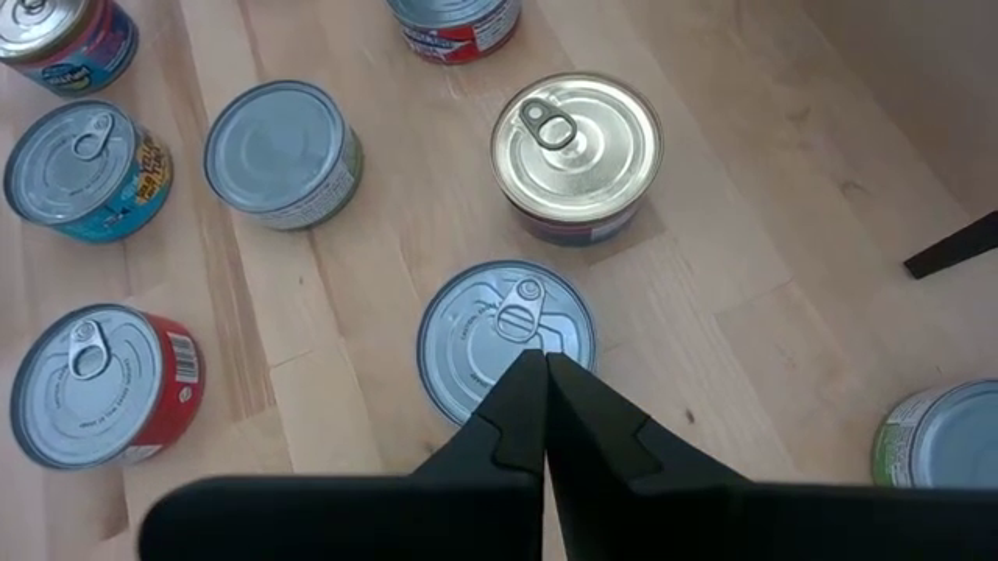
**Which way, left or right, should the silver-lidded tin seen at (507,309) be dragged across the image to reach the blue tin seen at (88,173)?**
Left.

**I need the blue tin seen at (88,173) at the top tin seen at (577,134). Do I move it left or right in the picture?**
Right.

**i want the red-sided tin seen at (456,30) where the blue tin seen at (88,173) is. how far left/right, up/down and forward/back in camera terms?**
Left: 8.8in, down: 3.4in, forward: 0.0in.

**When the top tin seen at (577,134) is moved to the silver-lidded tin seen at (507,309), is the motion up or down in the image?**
Down.

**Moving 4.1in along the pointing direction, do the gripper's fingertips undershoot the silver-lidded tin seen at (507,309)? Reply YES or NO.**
YES.

